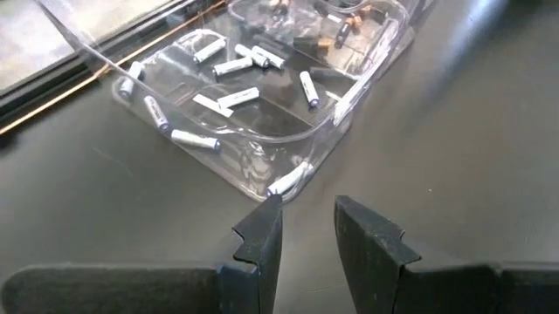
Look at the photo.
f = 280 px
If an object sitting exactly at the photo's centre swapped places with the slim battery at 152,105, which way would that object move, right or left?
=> Left.
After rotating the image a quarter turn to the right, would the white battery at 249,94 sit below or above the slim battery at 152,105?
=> Below.
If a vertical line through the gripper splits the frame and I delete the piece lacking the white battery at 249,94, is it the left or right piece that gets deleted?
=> Right.
